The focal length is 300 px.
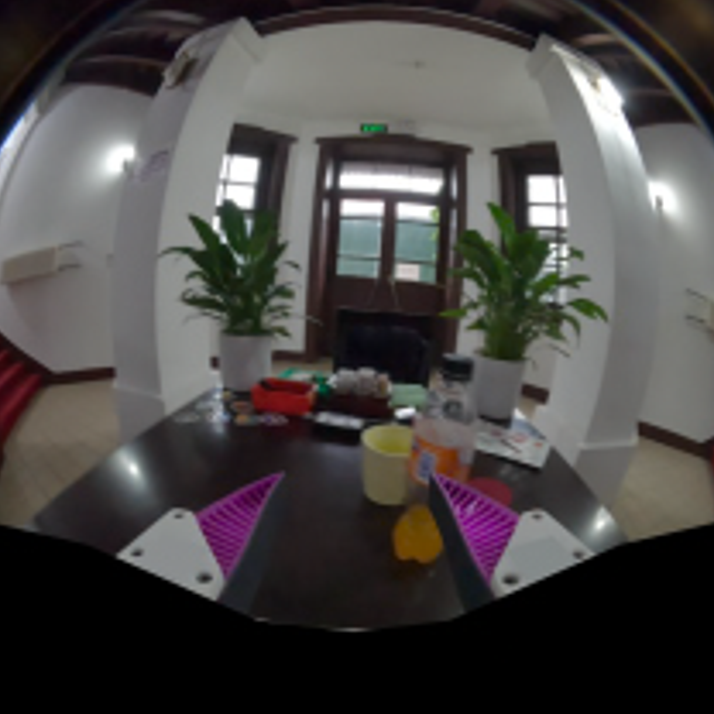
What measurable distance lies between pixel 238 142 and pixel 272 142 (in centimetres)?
44.7

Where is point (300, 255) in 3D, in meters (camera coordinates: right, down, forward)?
(-0.707, -1.268, 3.567)

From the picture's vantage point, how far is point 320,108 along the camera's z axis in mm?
2666

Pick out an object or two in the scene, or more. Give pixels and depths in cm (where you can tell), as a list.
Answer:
- dark worktop [296,544]
- dark wooden double door [389,245]: 382.2 cm
- yellow cup [389,465]

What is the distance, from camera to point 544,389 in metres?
3.18

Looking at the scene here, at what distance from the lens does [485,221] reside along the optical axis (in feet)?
11.04

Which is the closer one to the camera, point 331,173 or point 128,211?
point 128,211

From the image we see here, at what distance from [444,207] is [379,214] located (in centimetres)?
90.6

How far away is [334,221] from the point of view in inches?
144.45

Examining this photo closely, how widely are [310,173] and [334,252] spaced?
3.704 feet

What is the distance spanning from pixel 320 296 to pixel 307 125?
2416mm

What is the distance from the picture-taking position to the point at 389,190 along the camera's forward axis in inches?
140.41

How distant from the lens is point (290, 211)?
3.38m

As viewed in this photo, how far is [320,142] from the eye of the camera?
303.3cm

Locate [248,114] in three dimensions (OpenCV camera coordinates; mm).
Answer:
(-1337, -3012, 2583)

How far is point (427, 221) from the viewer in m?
3.70

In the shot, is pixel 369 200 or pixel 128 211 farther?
pixel 369 200
